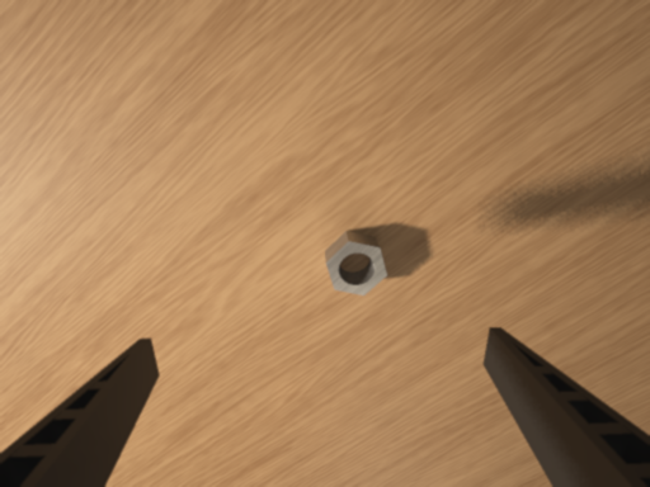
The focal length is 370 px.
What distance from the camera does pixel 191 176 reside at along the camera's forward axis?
0.537 feet

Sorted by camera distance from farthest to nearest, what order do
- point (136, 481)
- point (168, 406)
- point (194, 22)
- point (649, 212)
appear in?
1. point (136, 481)
2. point (168, 406)
3. point (649, 212)
4. point (194, 22)

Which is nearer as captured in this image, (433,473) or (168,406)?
(168,406)

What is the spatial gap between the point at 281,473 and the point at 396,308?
0.472 feet

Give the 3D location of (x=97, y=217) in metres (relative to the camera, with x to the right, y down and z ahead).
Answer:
(-0.105, -0.012, 0.170)

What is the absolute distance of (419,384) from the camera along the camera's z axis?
8.54 inches

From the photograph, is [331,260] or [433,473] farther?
[433,473]

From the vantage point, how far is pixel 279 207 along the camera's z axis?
17.1 cm

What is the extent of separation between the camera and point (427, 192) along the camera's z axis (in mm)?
171

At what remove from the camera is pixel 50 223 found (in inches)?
6.69

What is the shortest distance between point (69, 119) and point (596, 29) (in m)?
0.218

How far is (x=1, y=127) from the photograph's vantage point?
153 mm

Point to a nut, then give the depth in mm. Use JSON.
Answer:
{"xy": [359, 277], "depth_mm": 180}

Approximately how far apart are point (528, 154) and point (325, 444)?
0.204 metres

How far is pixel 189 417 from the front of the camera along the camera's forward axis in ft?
0.724

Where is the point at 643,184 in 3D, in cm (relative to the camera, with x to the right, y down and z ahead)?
(15.0, -2.8, 17.3)

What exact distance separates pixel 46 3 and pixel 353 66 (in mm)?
117

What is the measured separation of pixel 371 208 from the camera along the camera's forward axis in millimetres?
173
